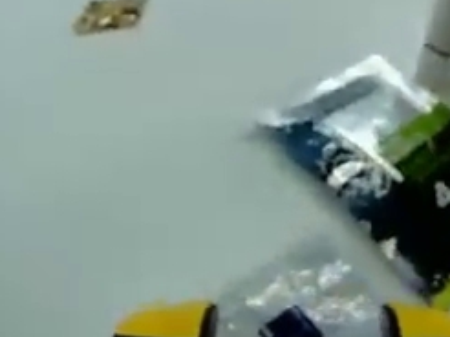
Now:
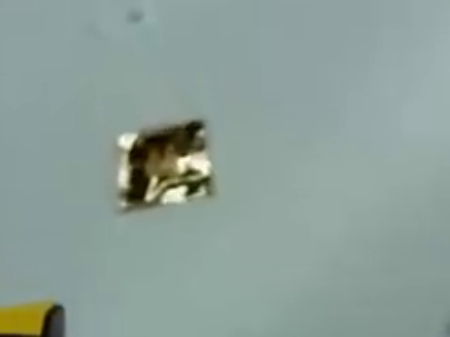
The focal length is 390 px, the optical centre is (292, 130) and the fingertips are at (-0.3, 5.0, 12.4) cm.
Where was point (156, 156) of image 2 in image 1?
[108, 8]
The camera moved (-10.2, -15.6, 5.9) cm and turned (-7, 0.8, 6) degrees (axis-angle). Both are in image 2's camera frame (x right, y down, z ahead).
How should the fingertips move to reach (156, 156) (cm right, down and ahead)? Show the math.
In image 1: (108, 8)
Lens distortion: too large to triangulate
Depth ≈ 25.7 cm
Right of the camera ≈ -9.4 cm
Down from the camera ≈ 1.8 cm
From the fingertips = (right, down, depth) - fingertips = (-9.4, 1.8, 25.7) - (-0.3, 5.0, 12.4) = (-9.1, -3.2, 13.3) cm
Would the fingertips close on that exact spot? no
